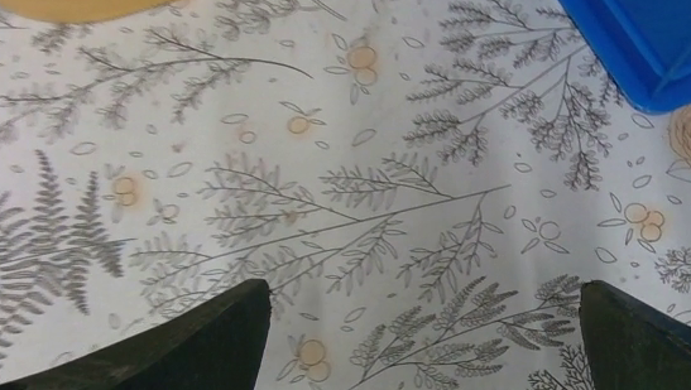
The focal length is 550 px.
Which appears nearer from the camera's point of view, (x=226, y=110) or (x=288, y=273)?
(x=288, y=273)

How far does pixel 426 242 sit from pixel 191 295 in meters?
0.097

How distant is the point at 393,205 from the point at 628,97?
0.111 m

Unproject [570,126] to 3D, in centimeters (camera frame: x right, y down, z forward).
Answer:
(9.7, -3.0, 22.7)

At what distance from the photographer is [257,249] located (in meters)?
0.231

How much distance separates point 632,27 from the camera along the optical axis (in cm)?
21.2

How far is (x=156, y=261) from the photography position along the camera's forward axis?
236 millimetres

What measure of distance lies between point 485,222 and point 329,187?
6.7 centimetres

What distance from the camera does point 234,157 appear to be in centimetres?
24.7

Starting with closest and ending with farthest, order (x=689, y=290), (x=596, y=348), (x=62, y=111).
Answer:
1. (x=596, y=348)
2. (x=689, y=290)
3. (x=62, y=111)

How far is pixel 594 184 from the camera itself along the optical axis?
21.7cm

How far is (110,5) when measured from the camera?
0.272 meters

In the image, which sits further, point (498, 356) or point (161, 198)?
point (161, 198)

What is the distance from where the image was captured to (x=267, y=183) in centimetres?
24.0

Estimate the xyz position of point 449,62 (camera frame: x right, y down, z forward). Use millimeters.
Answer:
(47, -60, 246)

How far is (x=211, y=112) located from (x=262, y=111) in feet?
0.074

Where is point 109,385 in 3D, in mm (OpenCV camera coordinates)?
(-34, 28, 83)

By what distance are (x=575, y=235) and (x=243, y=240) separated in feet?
0.448

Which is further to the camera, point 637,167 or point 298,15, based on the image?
point 298,15

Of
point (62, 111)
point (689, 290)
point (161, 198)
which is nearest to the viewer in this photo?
point (689, 290)

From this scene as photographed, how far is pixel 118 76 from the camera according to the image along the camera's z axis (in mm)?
269

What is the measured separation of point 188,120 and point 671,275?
215 millimetres

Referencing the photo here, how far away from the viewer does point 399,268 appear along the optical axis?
0.219 metres
